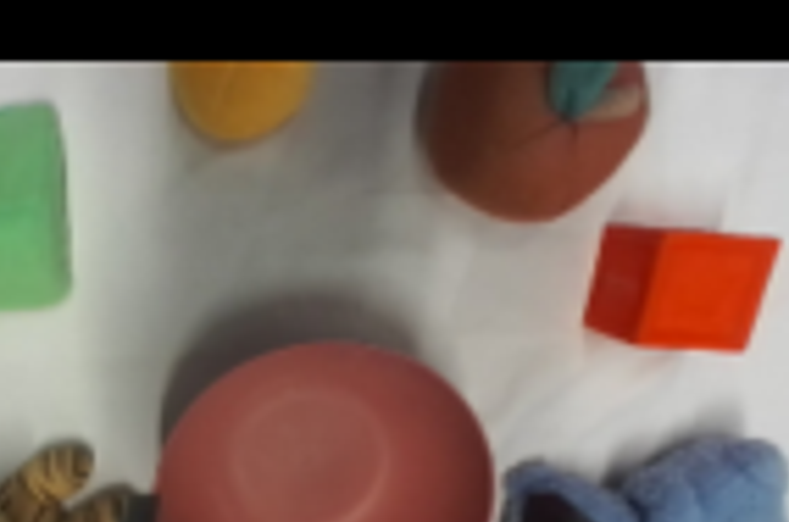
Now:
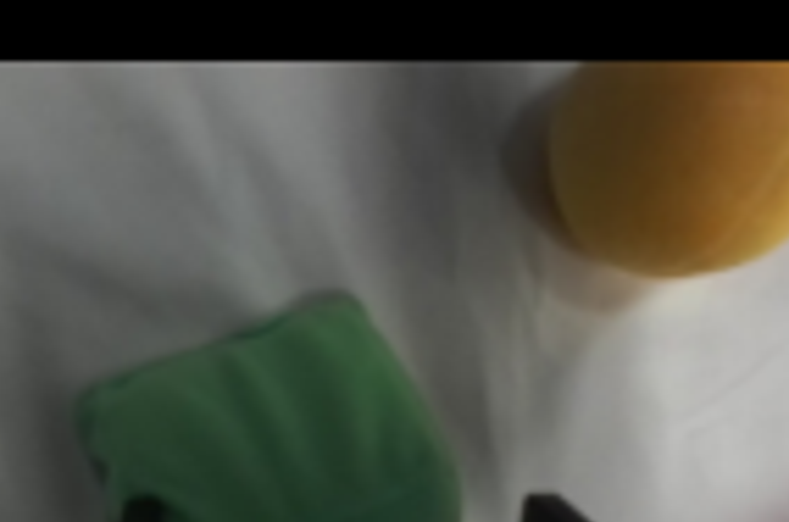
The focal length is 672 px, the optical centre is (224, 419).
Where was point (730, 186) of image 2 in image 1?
[207, 89]
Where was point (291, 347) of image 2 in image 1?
[11, 118]
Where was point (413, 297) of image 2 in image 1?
[106, 114]
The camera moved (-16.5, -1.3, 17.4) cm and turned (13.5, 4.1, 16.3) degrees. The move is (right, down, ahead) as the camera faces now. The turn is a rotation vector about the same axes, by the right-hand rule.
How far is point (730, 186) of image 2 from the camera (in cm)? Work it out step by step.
In image 1: (207, 89)
Lens distortion: small
Corrected for the turn = (207, 89) rotated by (-13.5, -4.1, -16.3) degrees = (98, 287)
Disparity in x = 98 - 730 = -632 px
Pixels from centre = 98 - 224 = -126 px
Depth = (focal length * move right - pixels from centre * move ahead) / disparity = (672 * (-16.5) - (-126) * 17.4) / (-632) = (-11088 - (-2192.4)) / (-632) = -8895.6 / (-632) = 14.1 cm
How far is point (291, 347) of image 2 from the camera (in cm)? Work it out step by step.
In image 1: (11, 118)
Lens distortion: small
Corrected for the turn = (11, 118) rotated by (-13.5, -4.1, -16.3) degrees = (-80, 359)
Disparity in x = -80 - 291 = -371 px
Pixels from centre = -80 - 224 = -304 px
Depth = (focal length * move right - pixels from centre * move ahead) / disparity = (672 * (-16.5) - (-304) * 17.4) / (-371) = (-11088 - (-5289.6)) / (-371) = -5798.4 / (-371) = 15.6 cm
